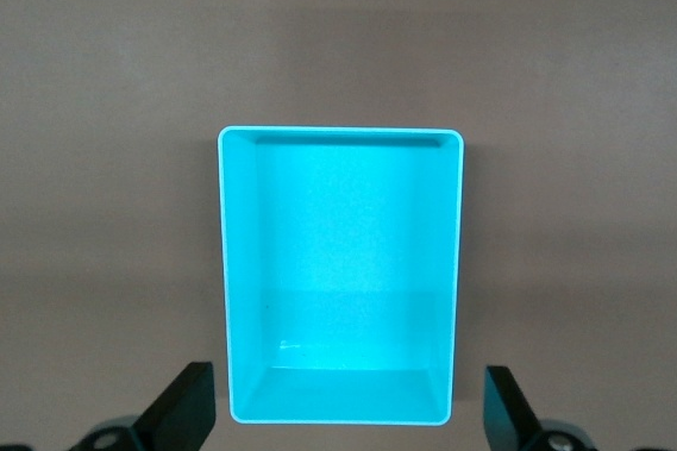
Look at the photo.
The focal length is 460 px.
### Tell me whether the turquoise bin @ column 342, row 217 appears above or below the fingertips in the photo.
In the photo, the turquoise bin @ column 342, row 217 is above the fingertips.

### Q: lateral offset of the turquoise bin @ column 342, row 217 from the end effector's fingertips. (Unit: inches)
The arm's lateral step to align the jaws with the turquoise bin @ column 342, row 217 is 1.4 inches to the left.

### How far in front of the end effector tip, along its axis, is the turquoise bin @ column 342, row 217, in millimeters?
The approach depth from the fingertips to the turquoise bin @ column 342, row 217 is about 401 millimeters.

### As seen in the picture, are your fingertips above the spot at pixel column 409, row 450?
Yes.

